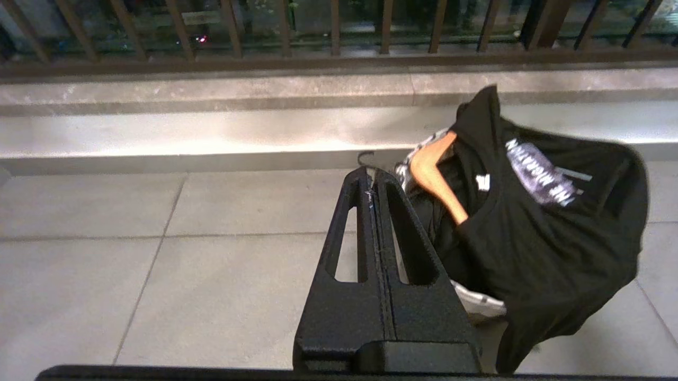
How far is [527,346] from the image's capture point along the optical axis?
52.6cm

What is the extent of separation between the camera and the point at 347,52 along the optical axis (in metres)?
0.906

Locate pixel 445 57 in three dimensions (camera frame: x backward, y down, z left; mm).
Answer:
(-894, -355, -271)

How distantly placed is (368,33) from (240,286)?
0.722 m

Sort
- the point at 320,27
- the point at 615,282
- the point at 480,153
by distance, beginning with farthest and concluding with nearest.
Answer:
the point at 320,27 → the point at 480,153 → the point at 615,282

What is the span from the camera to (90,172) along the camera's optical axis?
3.529ft

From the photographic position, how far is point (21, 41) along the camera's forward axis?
3.002 ft

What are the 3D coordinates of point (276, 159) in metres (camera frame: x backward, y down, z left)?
(-1.045, -0.104, 0.198)

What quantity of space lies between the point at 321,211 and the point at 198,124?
0.427m

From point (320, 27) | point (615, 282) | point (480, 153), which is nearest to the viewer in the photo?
point (615, 282)

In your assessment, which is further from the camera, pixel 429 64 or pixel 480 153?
pixel 429 64

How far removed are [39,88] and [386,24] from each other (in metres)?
0.930

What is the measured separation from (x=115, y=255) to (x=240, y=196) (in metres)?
0.357

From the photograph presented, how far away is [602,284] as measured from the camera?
47.4 cm

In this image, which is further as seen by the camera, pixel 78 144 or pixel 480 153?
pixel 78 144

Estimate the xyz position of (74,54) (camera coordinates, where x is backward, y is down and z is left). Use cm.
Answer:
(-89.8, -36.7, 70.6)

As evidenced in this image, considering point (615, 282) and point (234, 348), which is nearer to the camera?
point (615, 282)

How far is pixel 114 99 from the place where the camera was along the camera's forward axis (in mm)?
880

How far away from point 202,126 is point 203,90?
116 mm

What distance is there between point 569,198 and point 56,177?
1.385 meters

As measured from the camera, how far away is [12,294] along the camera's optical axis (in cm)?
83.1

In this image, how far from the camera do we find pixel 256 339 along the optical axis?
75.3 cm

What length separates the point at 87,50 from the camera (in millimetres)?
861
